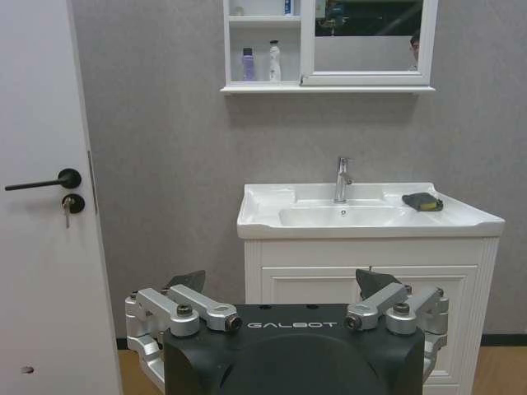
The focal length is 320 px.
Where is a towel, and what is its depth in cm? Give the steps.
Location: (423, 202)
Edge pixels: (403, 202), (442, 202)
Size in the image = 442 - 403 = 39 px
Physical size ≈ 14.4 cm
Depth = focal length × physical size / size in the image = 320 × 14.4 / 39 = 118.2 cm
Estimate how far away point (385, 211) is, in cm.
127.7
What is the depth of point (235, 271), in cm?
149.4
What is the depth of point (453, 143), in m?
1.361
